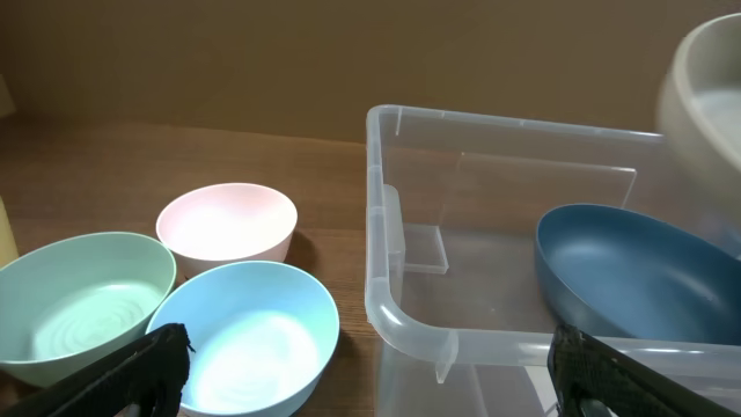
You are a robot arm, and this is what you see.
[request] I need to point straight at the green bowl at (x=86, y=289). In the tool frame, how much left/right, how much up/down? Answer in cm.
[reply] Left 22.8 cm, then down 11.6 cm
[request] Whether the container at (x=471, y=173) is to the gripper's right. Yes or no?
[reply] Yes
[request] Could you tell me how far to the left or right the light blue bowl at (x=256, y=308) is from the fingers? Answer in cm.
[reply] Left 9.1 cm
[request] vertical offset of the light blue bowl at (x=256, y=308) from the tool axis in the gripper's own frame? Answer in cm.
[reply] Down 13.0 cm
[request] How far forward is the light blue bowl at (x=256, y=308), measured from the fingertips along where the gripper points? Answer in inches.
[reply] 6.4 in
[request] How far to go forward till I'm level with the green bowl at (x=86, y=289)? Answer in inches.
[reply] 6.6 in
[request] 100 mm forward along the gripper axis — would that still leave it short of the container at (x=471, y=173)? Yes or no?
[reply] Yes
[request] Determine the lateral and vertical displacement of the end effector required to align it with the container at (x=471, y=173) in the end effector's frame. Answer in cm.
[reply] Right 10.5 cm, then down 6.7 cm
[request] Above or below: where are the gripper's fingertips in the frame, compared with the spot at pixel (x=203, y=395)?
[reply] Above
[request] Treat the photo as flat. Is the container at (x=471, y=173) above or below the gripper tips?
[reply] Above
